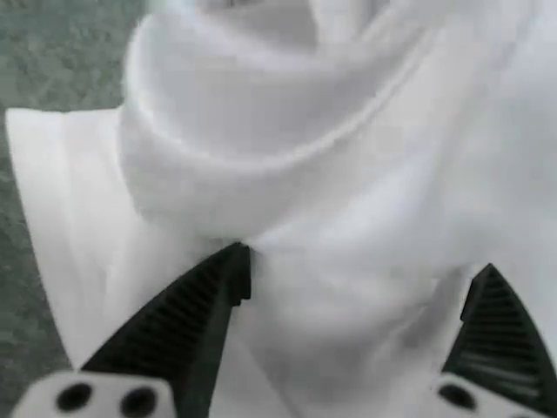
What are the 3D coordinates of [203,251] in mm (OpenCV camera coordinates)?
(-25, 17, 141)

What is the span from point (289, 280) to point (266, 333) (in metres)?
0.022

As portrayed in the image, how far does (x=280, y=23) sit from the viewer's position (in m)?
0.097

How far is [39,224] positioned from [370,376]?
0.124 meters

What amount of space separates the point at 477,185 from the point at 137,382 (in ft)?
0.370

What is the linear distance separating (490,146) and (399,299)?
5.8 centimetres

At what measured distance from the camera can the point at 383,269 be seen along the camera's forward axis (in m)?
0.135

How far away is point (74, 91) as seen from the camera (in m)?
0.103

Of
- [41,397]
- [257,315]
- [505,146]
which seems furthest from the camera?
[257,315]

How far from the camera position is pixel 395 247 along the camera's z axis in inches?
5.22

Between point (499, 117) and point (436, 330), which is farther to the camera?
point (436, 330)

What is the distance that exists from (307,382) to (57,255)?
3.86 inches

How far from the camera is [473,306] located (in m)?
0.108

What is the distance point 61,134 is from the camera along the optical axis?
0.108 meters

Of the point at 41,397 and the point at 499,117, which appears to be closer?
the point at 41,397

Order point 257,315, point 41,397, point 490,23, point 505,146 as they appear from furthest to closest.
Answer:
point 257,315, point 505,146, point 490,23, point 41,397

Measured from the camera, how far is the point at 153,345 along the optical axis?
0.098 m

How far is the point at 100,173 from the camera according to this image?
4.59 inches

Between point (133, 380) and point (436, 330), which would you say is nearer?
point (133, 380)

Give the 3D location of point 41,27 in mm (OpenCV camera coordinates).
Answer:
(-57, -43, 97)

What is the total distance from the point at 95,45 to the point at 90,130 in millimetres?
22

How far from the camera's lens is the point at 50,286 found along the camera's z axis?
0.438 feet

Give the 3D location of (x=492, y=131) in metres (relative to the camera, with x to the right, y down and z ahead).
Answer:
(0.067, -0.022, 0.121)
